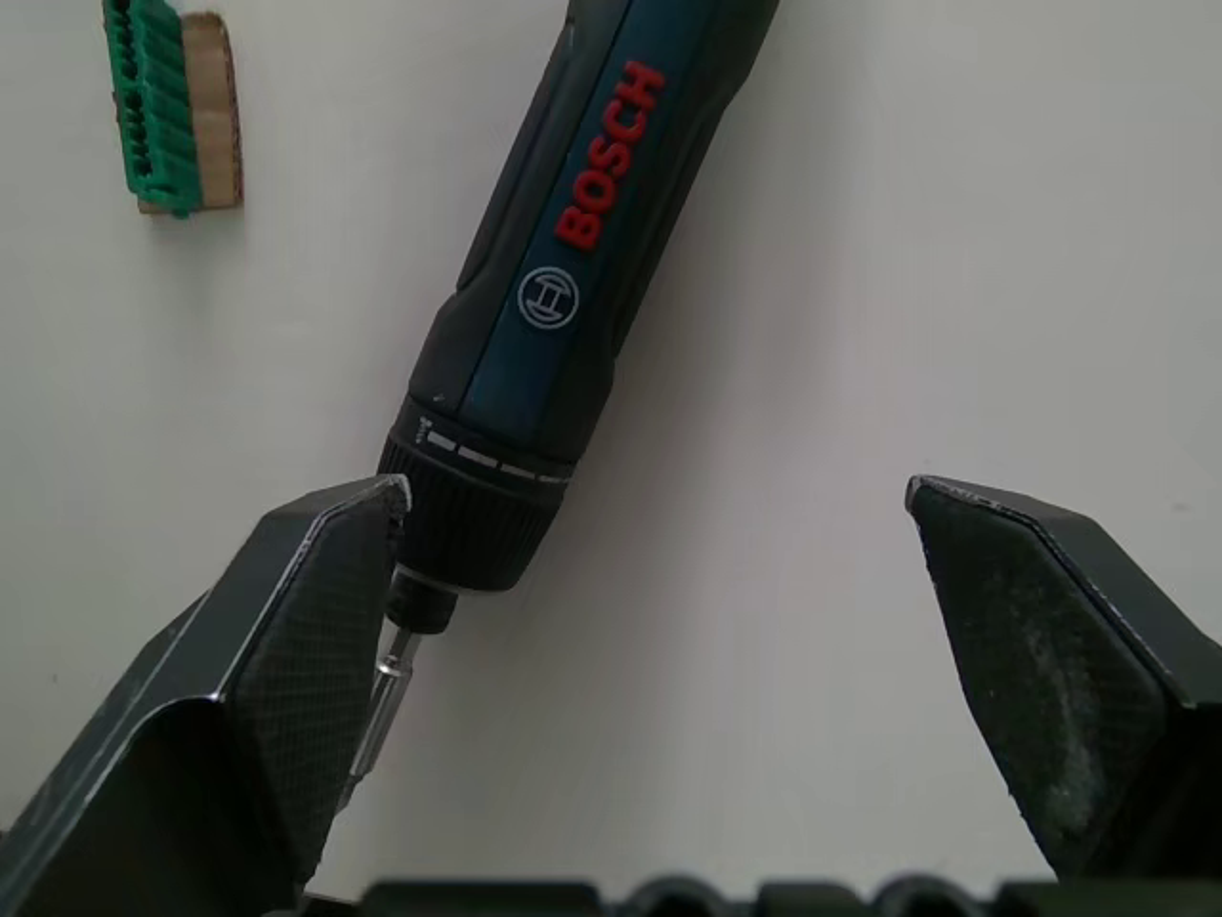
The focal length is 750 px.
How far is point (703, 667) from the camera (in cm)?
18.3
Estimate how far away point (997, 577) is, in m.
0.08
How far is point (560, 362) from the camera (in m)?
0.15
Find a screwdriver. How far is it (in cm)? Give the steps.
Position in the image: (516, 367)
Endpoints: (425, 344), (597, 419)
Apparent size = √((597 − 425)² + (419 − 344)²) = 188 px
Real size ≈ 3.8 cm
Depth = focal length × real size ÷ apparent size = 750 × 3.8 ÷ 188 = 15.2 cm
